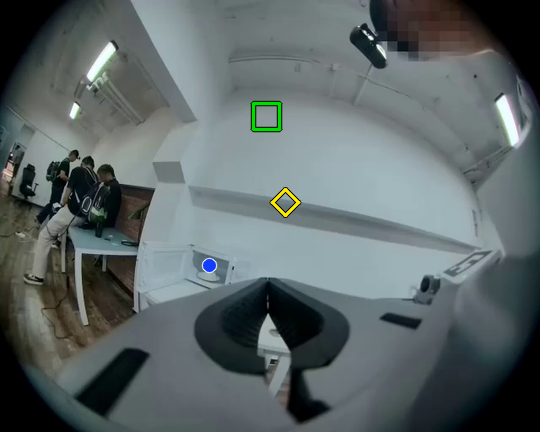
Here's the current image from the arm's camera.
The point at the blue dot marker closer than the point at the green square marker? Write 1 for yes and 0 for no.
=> 1
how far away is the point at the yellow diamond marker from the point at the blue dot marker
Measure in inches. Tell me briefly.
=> Best guess: 32.2 in.
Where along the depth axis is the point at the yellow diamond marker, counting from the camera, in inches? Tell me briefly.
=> About 40.1 in from the camera.
